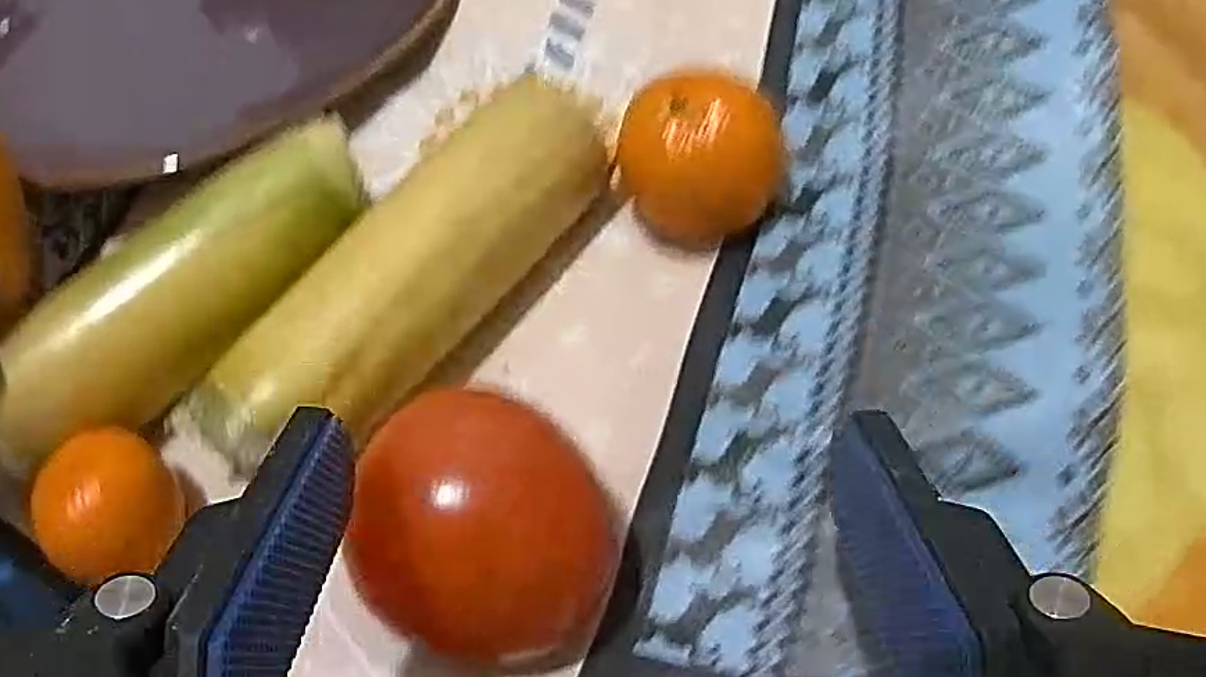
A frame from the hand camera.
Operator: Which direction should a lid resting on the orange at (698, 139) be shifted in the image to cover the dark red tomato at (483, 545) instead, left or right? Answer in JSON.
Robot: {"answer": "left"}
Operator: If the image were spun a whole turn in its own plane, would the orange at (698, 139) lie to the right or left of the dark red tomato at (483, 545)? Answer in JSON.
Robot: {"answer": "right"}
Operator: If you ran np.flipud on the photo, which side would the plate at (151, 50) appear on, left or right? Answer in JSON.
Robot: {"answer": "left"}
